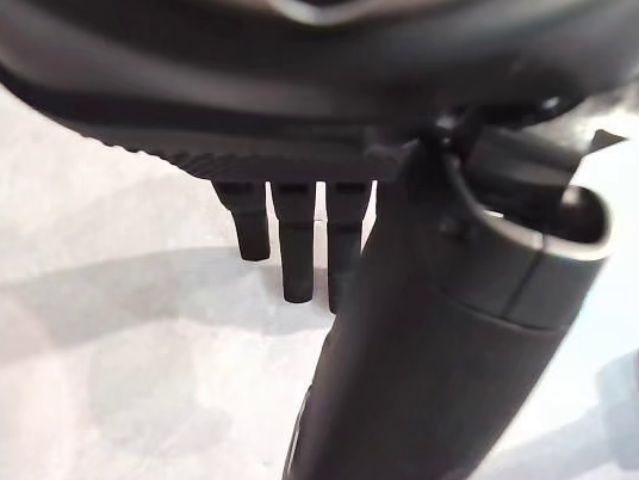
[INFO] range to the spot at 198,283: 0.217 m
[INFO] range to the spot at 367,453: 0.063 m
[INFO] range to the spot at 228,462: 0.208 m
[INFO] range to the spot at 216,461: 0.208 m
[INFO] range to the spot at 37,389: 0.223 m
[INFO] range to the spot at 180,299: 0.218 m
